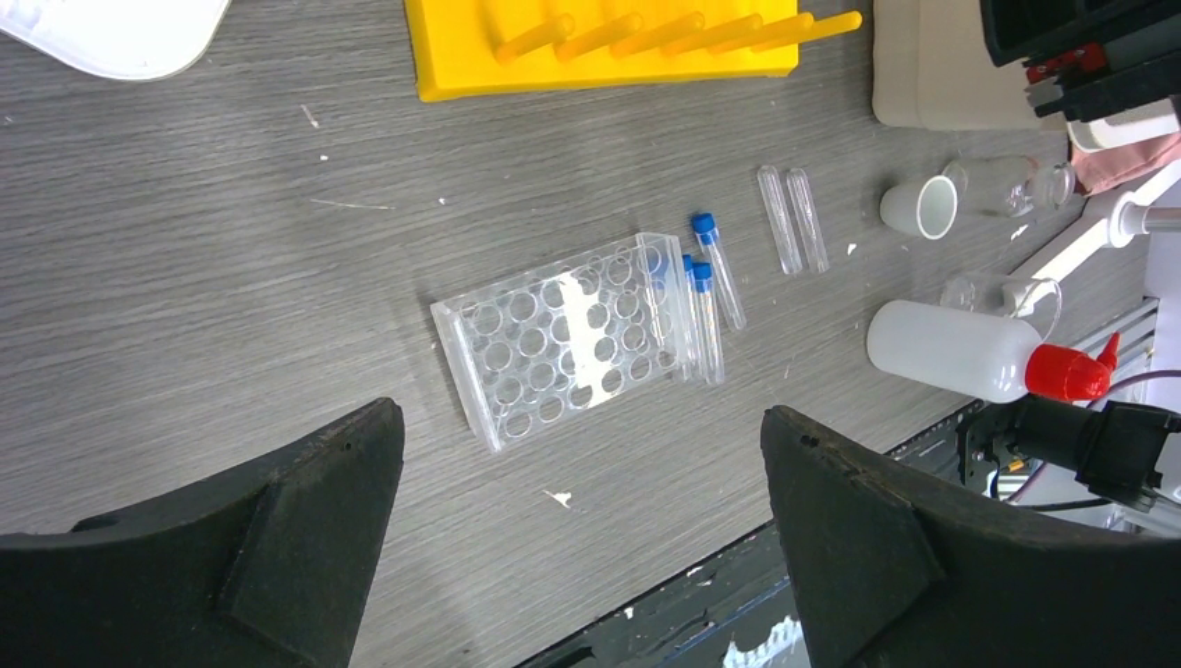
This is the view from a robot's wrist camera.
Is the yellow rack farther from the camera than the white squeeze bottle, or is it the other way around?
a: the white squeeze bottle
b: the yellow rack
=> a
What's the minimum gripper opening that fits around the tiny white cup?
a: 2.1 cm
b: 3.4 cm
c: 5.4 cm
=> c
What's the camera depth reading for the tiny white cup?
a: 43.2 cm
b: 90.6 cm
c: 190.1 cm
d: 398.9 cm
=> a
